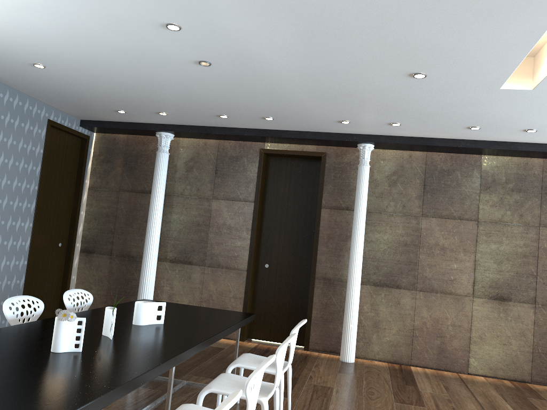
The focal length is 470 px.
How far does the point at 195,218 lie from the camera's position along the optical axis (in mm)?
7086

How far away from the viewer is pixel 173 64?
4423 mm

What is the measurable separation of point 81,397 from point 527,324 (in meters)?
5.82

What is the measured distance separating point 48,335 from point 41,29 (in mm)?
2517

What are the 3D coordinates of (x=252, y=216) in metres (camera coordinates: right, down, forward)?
(-0.30, 0.17, 6.91)

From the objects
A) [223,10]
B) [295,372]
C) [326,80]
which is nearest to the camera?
[223,10]

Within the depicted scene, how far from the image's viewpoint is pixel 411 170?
654 centimetres

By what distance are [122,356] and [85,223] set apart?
5288 mm

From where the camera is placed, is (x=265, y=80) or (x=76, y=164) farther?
(x=76, y=164)

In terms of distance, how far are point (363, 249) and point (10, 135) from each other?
15.6 ft

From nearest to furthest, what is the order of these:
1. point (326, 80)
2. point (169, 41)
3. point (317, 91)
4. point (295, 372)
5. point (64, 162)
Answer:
point (169, 41)
point (326, 80)
point (317, 91)
point (295, 372)
point (64, 162)

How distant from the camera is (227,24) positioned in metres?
3.48

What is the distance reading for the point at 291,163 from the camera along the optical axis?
713 cm

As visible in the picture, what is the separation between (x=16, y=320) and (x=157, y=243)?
11.1ft

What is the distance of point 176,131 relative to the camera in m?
6.82

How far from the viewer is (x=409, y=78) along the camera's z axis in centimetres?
417

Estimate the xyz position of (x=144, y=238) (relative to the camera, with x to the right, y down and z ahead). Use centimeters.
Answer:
(-197, 51, 722)

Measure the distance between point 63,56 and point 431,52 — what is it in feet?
10.9

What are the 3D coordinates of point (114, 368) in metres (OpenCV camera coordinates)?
(-0.80, 0.82, 2.39)

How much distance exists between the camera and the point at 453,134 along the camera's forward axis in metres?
5.84

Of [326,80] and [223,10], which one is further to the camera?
[326,80]

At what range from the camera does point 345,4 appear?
302 cm

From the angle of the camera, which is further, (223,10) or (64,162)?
(64,162)
